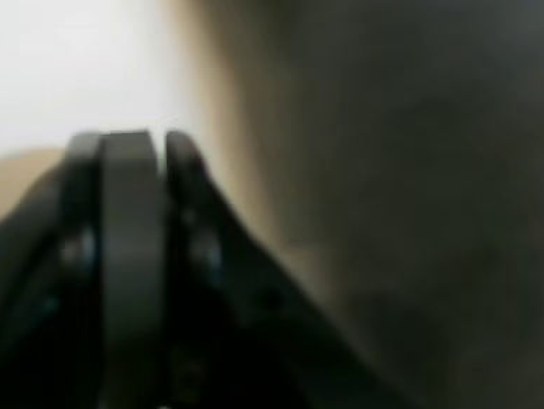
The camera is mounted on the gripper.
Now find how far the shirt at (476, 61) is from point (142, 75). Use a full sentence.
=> Point (142, 75) and the shirt at (476, 61) sit about 7 centimeters from each other.
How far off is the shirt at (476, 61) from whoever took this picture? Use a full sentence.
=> Seen from the camera, the shirt at (476, 61) lies at a depth of 15 centimeters.
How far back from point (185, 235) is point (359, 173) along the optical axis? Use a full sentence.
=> Depth-wise, point (359, 173) exceeds point (185, 235) by 5 centimeters.
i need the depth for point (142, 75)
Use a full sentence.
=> The scene depth at point (142, 75) is 12 centimeters.
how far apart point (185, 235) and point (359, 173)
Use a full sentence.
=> The actual distance between point (185, 235) and point (359, 173) is close to 6 centimeters.
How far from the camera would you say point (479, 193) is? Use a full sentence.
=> The estimated depth of point (479, 193) from the camera is 15 centimeters.
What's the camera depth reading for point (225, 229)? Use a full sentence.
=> From the viewpoint of this photo, point (225, 229) is 10 centimeters away.
